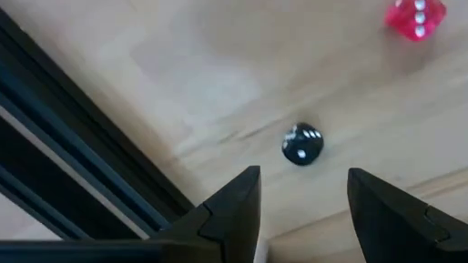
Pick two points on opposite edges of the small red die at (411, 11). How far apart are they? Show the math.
Real size ≈ 1.6 cm
Edge pixels: (396, 0), (435, 28)
Apparent size = √((435 - 396)² + (28 - 0)²) = 48 px
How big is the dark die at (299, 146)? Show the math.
Real size ≈ 2.0 cm
Edge pixels: (289, 160), (315, 128)
Apparent size = √((315 - 289)² + (160 - 128)²) = 41 px
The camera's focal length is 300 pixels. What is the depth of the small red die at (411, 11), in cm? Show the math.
Distance = focal length × real size / apparent size = 300 × 1.6 / 48 = 10.0 cm
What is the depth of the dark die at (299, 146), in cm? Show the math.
Distance = focal length × real size / apparent size = 300 × 2.0 / 41 = 14.6 cm
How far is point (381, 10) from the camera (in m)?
0.11
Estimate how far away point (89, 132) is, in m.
0.14
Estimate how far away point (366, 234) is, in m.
0.09
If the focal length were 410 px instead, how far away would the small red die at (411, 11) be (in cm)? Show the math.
Distance = focal length × real size / apparent size = 410 × 1.6 / 48 = 13.7 cm
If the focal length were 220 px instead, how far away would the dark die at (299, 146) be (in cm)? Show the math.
Distance = focal length × real size / apparent size = 220 × 2.0 / 41 = 10.7 cm
